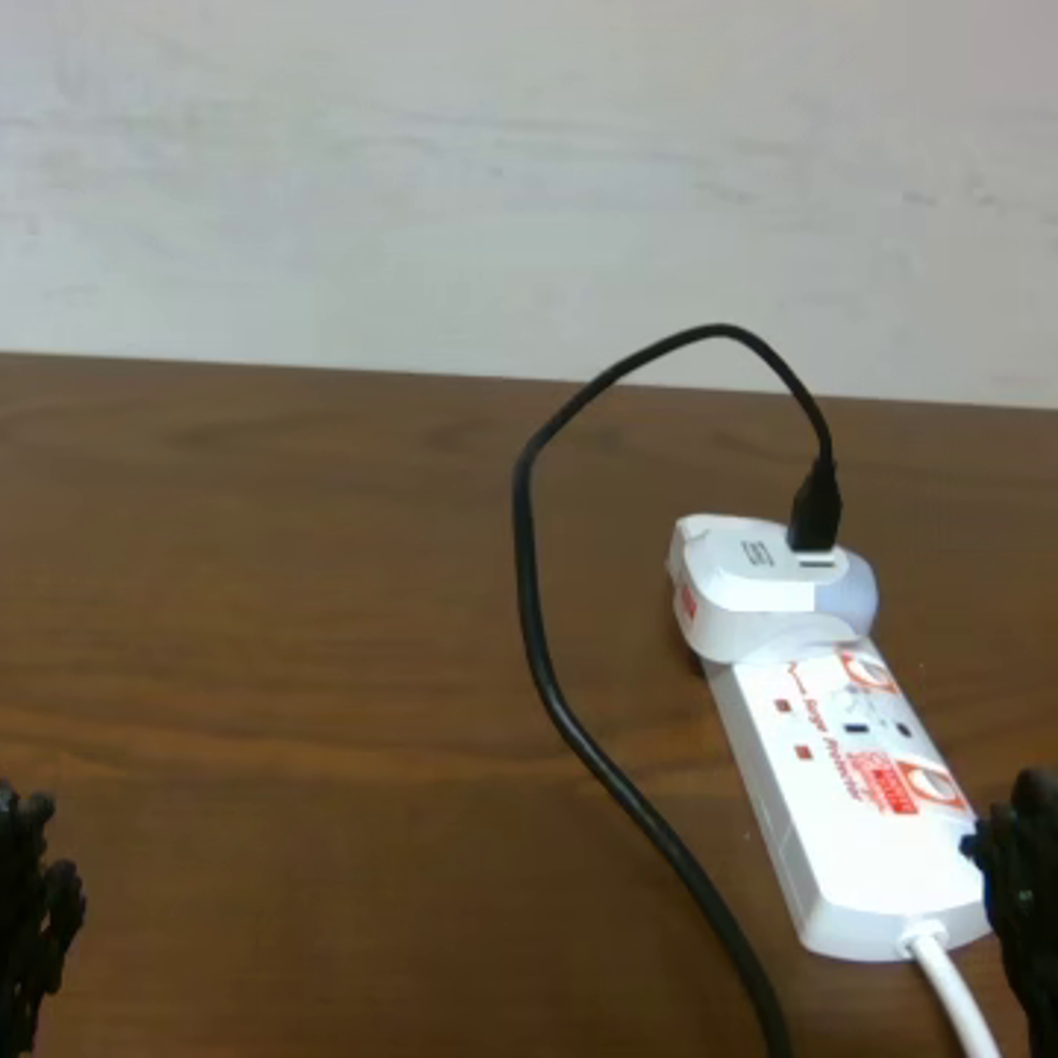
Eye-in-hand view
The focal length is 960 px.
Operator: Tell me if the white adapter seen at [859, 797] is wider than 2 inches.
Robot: Yes.
